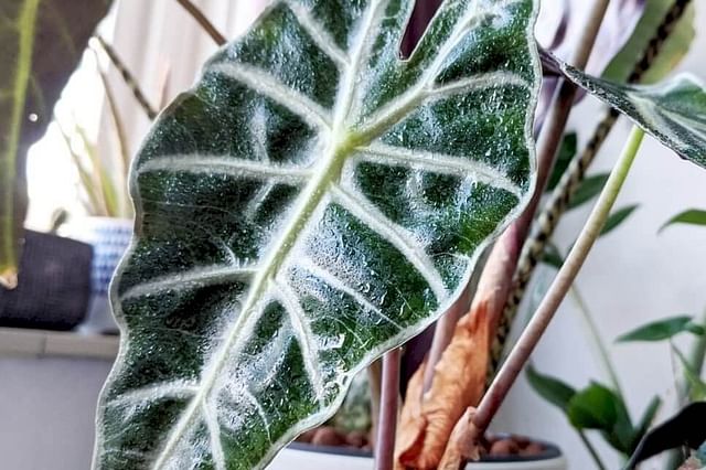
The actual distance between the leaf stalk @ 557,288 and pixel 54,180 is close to 29.6 in.
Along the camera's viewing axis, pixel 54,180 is 51.7 in out.
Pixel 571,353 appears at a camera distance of 49.8 in.
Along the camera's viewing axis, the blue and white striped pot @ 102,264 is 42.8 in out.
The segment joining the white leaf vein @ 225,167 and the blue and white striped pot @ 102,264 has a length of 17.9 in.
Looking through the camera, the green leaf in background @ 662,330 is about 39.2 in away.
